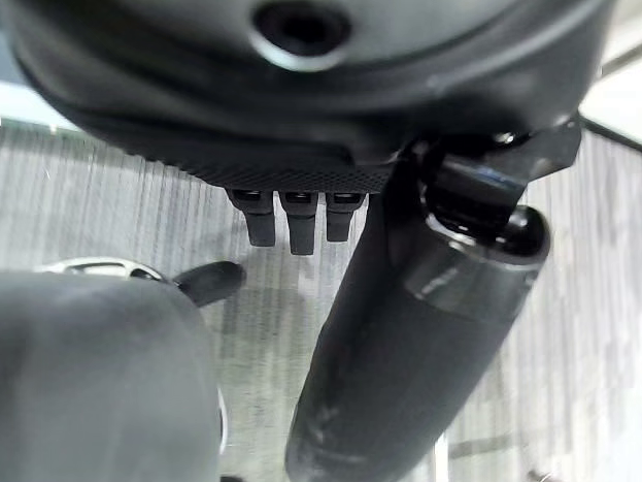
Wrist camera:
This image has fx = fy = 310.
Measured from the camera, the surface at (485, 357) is 0.065 meters away.
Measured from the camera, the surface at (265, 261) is 0.646 meters away.
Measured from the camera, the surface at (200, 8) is 0.046 meters away.
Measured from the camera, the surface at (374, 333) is 0.068 meters away.
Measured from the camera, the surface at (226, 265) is 0.583 meters away.
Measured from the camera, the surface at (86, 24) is 0.046 meters away.
